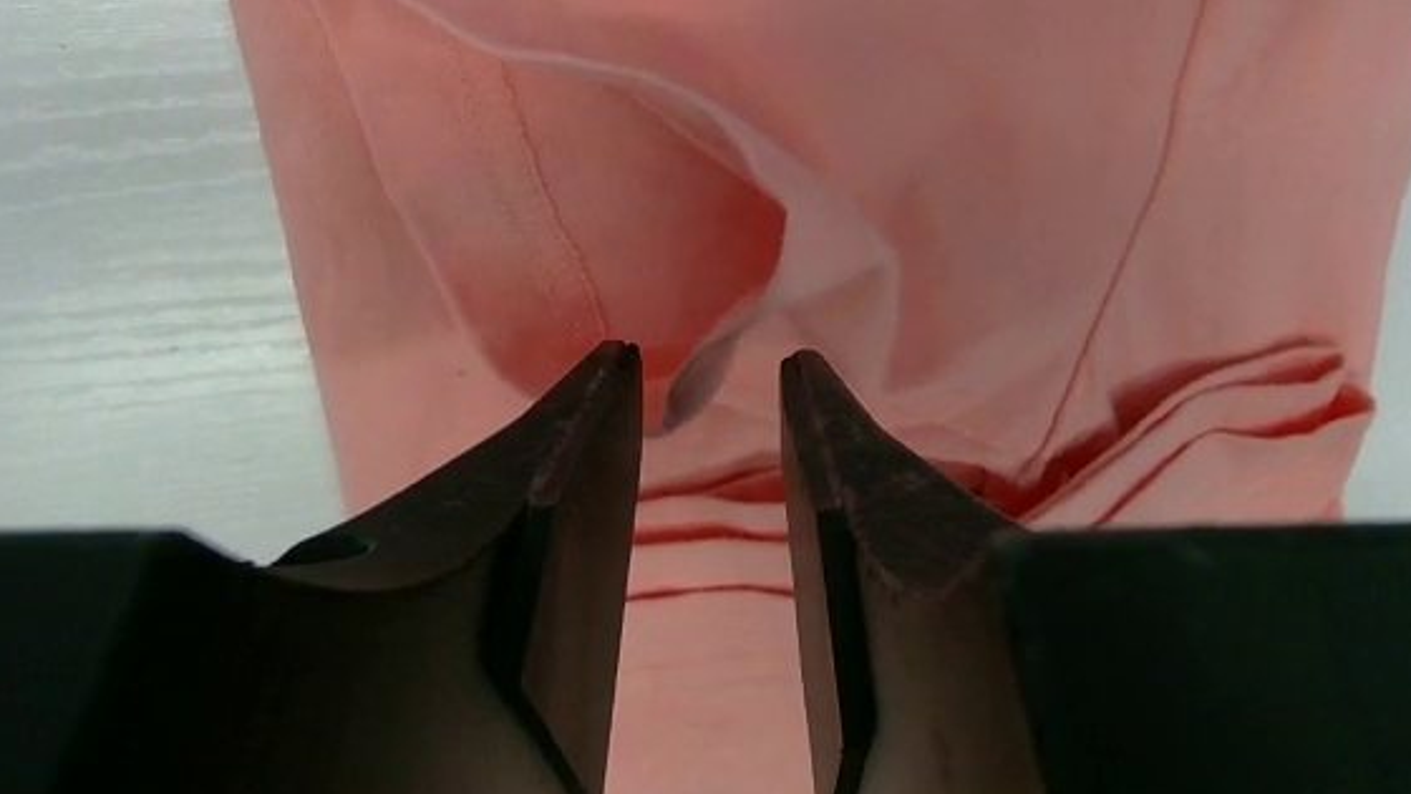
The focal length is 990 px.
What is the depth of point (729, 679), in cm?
20.7
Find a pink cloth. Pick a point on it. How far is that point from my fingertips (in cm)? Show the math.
Where the fingertips would meet: pixel (711, 361), depth ~ 14.9 cm
Pink cloth: pixel (925, 11), depth ~ 16.9 cm
Ahead = object depth - fingertip depth = 16.9 - 14.9 = 2.0 cm
Right of the fingertips ~ 3.6 cm
Down from the fingertips ~ -5.8 cm
Straight-line distance = sqrt(ahead**2 + right**2 + down**2) = sqrt(2.0**2 + 3.6**2 + (-5.8)**2) = 7.1 cm
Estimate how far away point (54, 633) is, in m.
0.032
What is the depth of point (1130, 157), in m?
0.184
